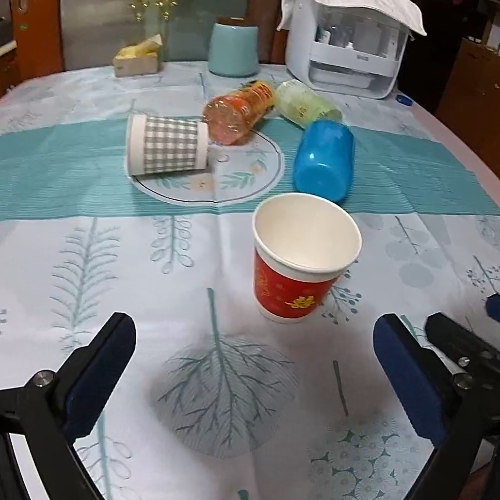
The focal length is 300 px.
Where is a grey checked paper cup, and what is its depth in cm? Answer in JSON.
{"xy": [159, 144], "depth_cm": 28.3}
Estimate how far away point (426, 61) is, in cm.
168.3
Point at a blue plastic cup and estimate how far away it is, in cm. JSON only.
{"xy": [324, 162], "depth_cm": 29.0}
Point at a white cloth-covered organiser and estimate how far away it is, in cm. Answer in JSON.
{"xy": [350, 26], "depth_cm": 51.4}
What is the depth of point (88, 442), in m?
0.137
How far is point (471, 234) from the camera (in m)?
0.330
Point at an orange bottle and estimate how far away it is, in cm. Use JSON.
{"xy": [232, 114], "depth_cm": 35.1}
